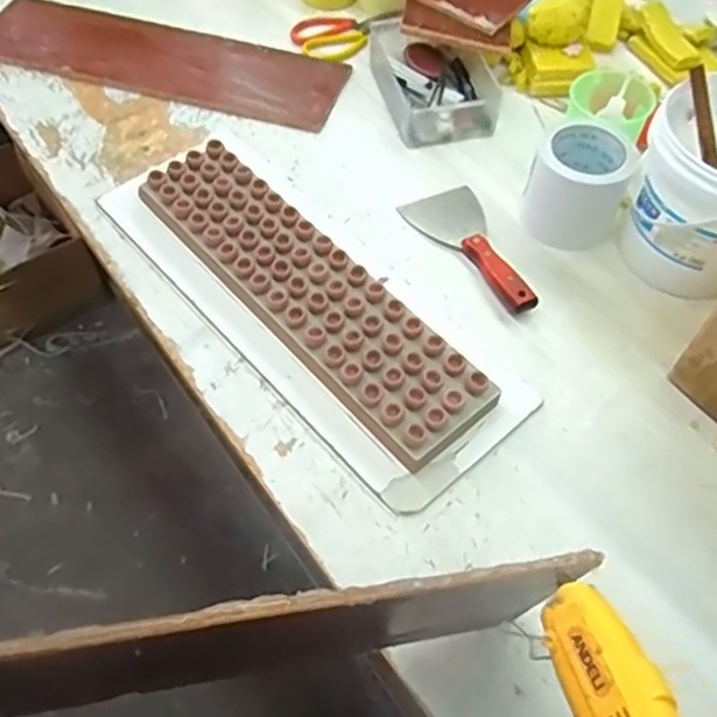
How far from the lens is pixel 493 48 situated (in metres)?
1.00

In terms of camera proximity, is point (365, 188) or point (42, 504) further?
point (42, 504)

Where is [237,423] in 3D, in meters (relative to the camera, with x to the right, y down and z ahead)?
(-0.121, 0.066, 0.712)

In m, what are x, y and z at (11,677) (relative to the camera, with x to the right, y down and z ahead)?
(-0.223, 0.205, 0.449)

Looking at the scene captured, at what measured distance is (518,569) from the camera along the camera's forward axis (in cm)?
47.2

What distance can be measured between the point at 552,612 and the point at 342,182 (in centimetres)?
62.8

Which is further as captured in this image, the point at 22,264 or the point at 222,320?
the point at 22,264

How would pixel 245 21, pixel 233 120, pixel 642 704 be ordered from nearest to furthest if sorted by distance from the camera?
pixel 642 704, pixel 233 120, pixel 245 21

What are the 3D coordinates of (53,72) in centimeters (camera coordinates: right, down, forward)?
(-43.0, -40.1, 101.8)

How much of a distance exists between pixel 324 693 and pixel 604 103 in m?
1.09

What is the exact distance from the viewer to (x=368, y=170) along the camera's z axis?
92.9cm

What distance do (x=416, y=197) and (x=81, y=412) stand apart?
1.06m

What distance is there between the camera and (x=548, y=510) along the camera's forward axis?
2.189ft

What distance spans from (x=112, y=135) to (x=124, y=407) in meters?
0.82

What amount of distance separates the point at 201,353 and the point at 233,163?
0.25 metres

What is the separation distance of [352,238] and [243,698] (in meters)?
0.93

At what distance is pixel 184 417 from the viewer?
159.8cm

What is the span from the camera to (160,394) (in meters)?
1.63

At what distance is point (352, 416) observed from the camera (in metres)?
0.71

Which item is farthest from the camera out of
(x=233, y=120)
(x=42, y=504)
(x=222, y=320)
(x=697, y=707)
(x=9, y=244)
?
(x=9, y=244)

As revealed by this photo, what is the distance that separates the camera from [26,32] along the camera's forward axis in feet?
3.48

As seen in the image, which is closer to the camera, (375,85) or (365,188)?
(365,188)

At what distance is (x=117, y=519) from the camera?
4.869ft
